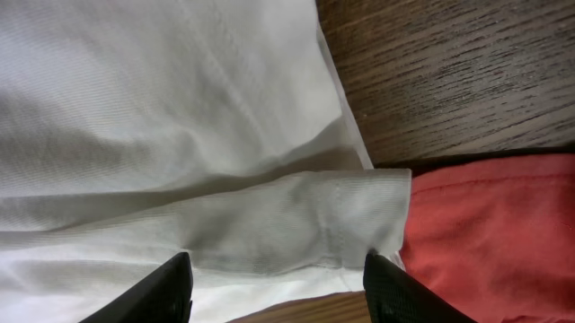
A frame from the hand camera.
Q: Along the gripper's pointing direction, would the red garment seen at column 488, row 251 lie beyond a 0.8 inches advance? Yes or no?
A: yes
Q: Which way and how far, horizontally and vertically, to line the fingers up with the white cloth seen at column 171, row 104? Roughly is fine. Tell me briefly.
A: About 1 inch left and 2 inches up.
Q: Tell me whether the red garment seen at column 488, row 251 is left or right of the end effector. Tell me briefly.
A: Should be right.
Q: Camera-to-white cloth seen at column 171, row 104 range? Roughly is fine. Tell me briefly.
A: Close to 3 inches.
